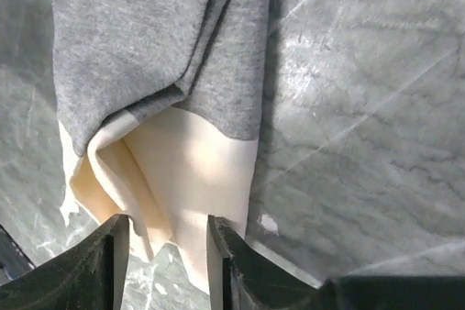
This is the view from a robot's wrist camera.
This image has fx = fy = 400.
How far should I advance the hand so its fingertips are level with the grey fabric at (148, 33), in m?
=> 0.037m
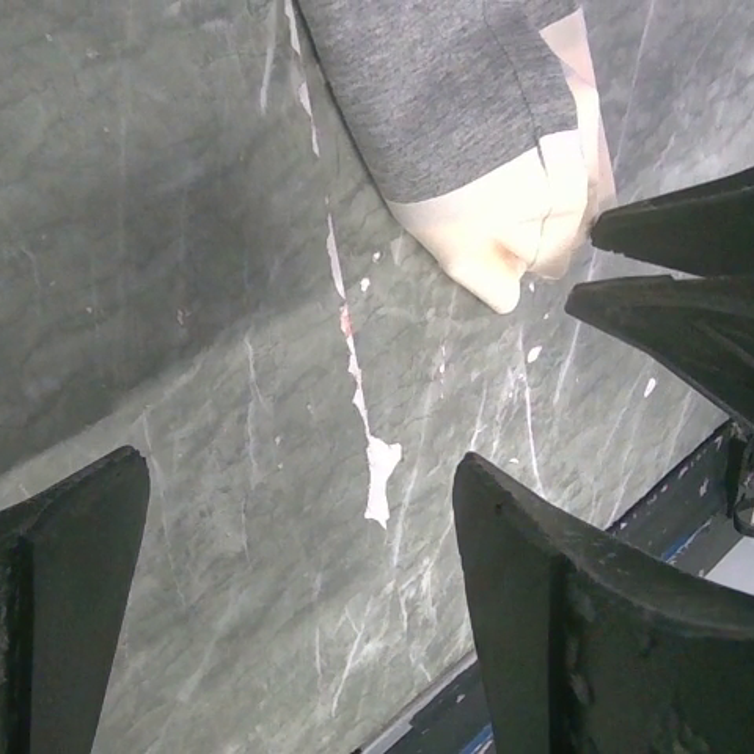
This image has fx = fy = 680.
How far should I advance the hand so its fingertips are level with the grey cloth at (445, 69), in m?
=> 0.094m
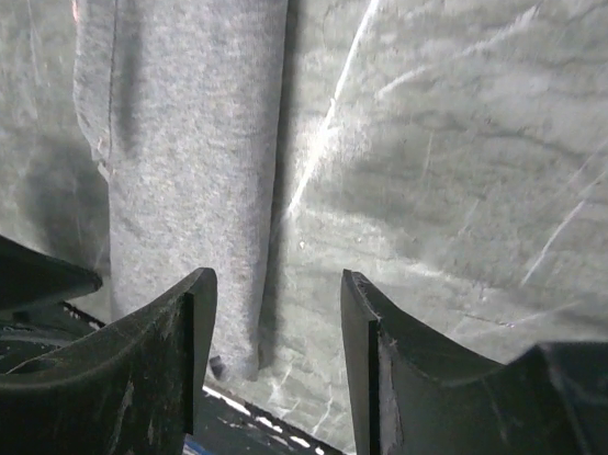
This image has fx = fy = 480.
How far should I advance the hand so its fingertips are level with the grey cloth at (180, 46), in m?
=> 0.081m
